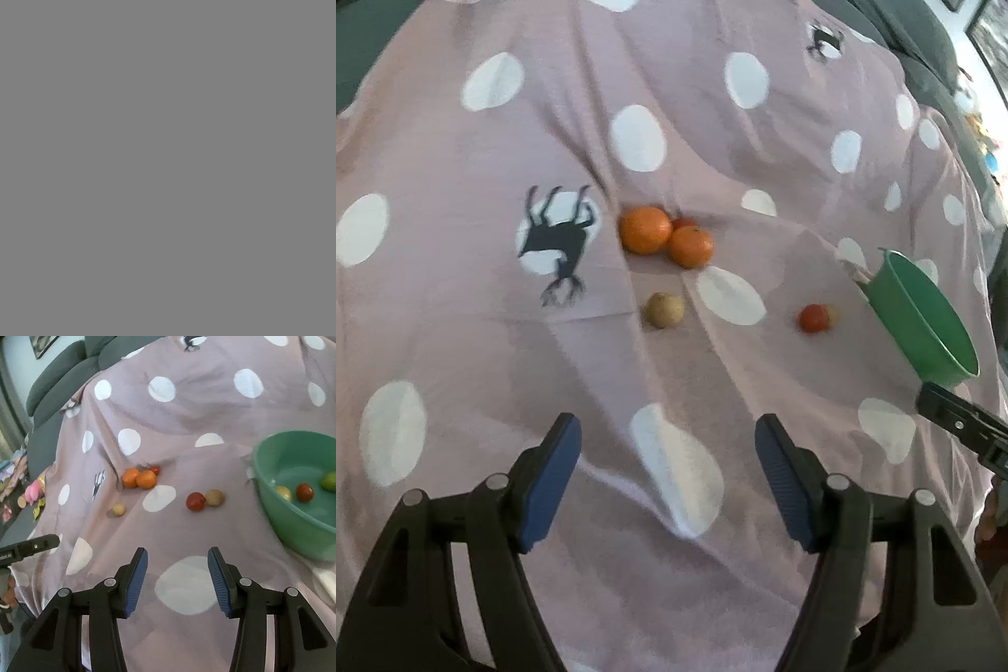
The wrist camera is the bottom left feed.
Q: To pick up the red tomato @ (x=195, y=501), how wide is it across? No need to be exact.
A: 29 mm
Q: For this image, determine the depth of the small tan fruit @ (x=118, y=509). No need to be exact.
A: 292 mm
Q: How far does the camera sit from the red tomato @ (x=195, y=501)? No need to be exact.
A: 233 mm
